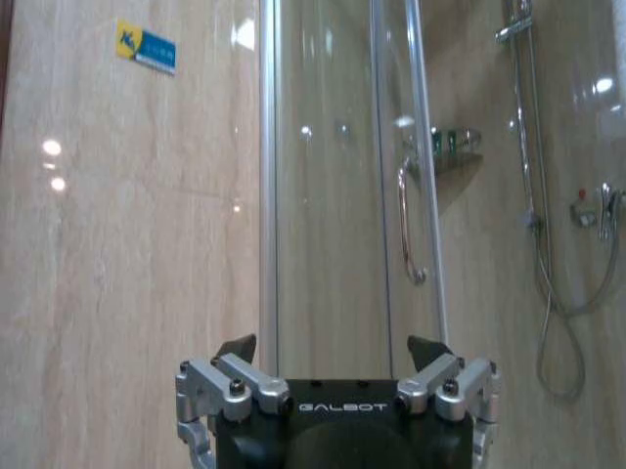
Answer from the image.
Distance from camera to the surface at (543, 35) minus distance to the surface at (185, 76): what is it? ~13.7 inches
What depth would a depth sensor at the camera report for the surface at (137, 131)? ~27.5 inches
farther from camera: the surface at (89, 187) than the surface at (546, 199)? no
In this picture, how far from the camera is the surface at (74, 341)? ~23.1 inches
